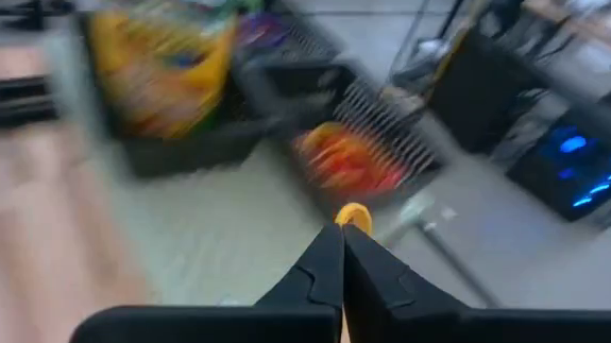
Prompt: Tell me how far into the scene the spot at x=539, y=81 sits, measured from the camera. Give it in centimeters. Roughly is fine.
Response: I'd say 192 cm.

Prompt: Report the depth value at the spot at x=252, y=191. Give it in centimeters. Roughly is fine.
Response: 26 cm from the camera.

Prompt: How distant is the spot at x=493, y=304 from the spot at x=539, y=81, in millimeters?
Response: They're about 1289 mm apart.

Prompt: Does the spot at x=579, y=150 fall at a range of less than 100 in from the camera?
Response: yes

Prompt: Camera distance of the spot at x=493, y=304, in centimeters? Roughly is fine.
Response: Somewhere near 147 cm.

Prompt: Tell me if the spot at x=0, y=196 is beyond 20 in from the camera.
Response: no

